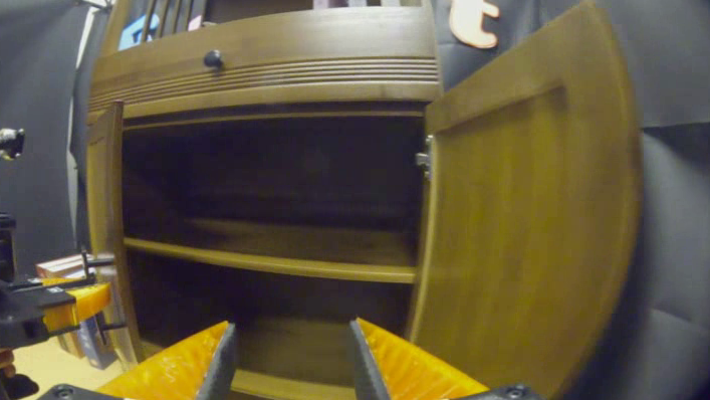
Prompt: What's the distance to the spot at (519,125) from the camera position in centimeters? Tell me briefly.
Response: Roughly 16.5 cm.

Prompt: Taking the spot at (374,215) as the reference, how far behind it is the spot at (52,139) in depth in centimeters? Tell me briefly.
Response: Just about 10.8 cm.

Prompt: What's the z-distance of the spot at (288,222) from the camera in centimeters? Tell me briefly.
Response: Close to 68.2 cm.

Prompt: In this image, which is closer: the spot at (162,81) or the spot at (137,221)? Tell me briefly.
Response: The spot at (162,81).

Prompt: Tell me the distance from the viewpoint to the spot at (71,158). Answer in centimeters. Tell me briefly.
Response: 90.9 cm from the camera.

